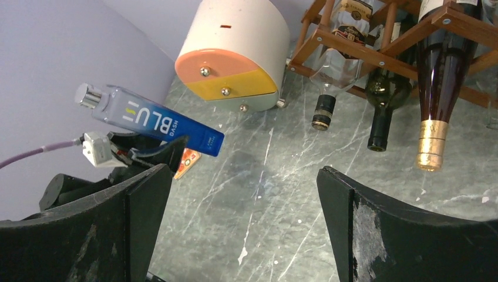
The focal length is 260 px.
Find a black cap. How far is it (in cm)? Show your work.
Position in the image: (326, 103)
Edges: (318, 130), (328, 95)
Apparent size = √((328 − 318)² + (130 − 95)²) = 36 px
Physical size ≈ 5.9 cm
Distance = focal length × physical size / apparent size = 260 × 5.9 / 36 = 42.6 cm
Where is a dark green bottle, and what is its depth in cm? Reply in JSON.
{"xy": [389, 86], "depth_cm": 42.3}
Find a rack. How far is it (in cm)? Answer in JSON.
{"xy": [448, 19], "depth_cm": 28.5}
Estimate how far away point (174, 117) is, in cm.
48.4
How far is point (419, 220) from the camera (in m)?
0.07
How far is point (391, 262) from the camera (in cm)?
7.0
